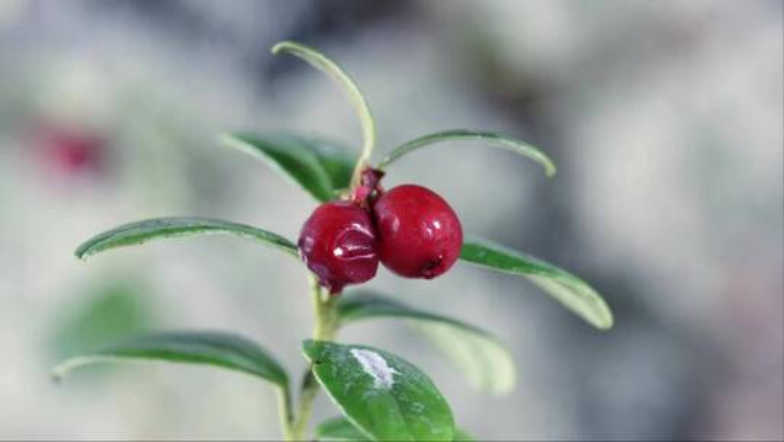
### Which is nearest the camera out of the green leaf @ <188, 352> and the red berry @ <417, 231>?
The red berry.

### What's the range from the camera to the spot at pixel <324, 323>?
0.138 metres.

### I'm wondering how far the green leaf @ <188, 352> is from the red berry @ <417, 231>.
0.034 metres.

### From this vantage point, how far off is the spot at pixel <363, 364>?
0.118 metres.

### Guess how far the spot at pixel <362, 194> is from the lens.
0.128 metres.

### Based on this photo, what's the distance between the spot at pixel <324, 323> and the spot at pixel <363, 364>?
0.020 metres.

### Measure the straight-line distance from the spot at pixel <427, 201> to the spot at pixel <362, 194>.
0.007 metres.

